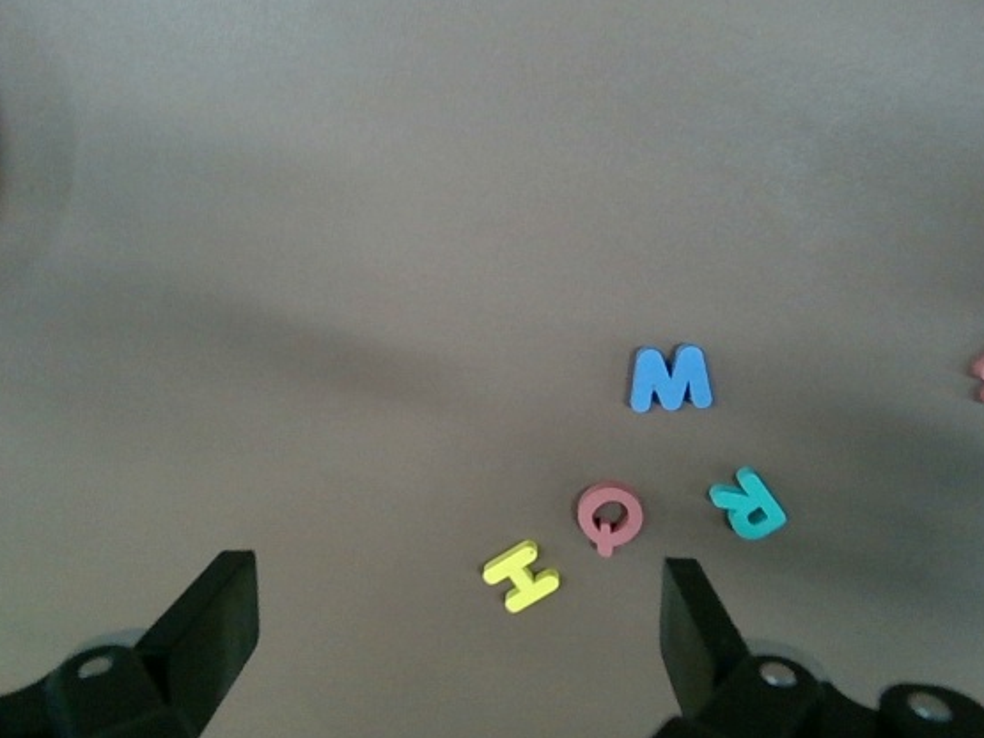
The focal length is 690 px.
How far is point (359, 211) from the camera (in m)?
0.326
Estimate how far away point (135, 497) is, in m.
0.363
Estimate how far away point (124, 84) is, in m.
0.317
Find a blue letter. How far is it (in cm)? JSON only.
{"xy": [688, 384], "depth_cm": 33.2}
